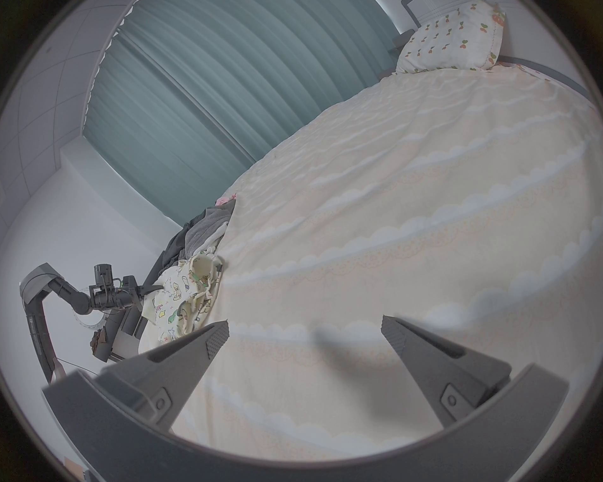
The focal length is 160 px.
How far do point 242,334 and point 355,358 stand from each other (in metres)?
0.130

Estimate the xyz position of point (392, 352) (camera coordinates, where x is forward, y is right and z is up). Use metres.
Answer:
(0.078, 0.055, -0.067)

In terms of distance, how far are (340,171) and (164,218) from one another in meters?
2.702

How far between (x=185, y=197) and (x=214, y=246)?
191.7cm

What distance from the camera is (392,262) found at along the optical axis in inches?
4.54

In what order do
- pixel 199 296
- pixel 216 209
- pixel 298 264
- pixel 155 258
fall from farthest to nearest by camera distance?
pixel 155 258
pixel 216 209
pixel 199 296
pixel 298 264

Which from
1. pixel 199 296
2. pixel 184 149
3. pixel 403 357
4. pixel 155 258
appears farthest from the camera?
pixel 155 258

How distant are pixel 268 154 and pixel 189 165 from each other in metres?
1.103

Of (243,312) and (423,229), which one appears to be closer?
(423,229)

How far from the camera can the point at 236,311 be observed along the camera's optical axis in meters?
0.197

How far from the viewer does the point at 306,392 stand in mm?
89

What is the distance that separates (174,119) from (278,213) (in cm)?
184.5

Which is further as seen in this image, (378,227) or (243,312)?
(243,312)

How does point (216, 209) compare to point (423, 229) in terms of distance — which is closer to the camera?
point (423, 229)

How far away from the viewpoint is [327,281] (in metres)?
0.141

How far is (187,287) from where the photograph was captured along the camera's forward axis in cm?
29.6

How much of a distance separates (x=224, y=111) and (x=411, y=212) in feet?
5.509

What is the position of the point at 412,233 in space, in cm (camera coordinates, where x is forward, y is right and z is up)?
(11.6, 8.9, 0.6)

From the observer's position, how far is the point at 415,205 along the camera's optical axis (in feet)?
0.416

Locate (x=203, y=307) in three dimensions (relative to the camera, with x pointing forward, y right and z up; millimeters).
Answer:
(248, -172, -116)

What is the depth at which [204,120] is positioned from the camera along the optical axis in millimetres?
1149

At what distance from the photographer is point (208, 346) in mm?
64

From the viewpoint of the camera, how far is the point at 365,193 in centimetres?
17.7
